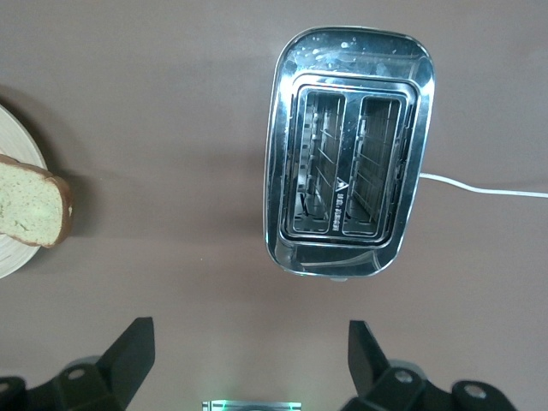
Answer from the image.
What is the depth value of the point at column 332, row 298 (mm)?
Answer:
583
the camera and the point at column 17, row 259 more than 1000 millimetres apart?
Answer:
Nope.
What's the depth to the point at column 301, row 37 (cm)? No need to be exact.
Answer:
30
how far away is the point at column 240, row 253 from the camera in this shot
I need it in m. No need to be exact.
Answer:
0.56
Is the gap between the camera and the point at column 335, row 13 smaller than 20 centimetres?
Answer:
Nope.
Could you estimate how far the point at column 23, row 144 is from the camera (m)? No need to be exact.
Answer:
0.46
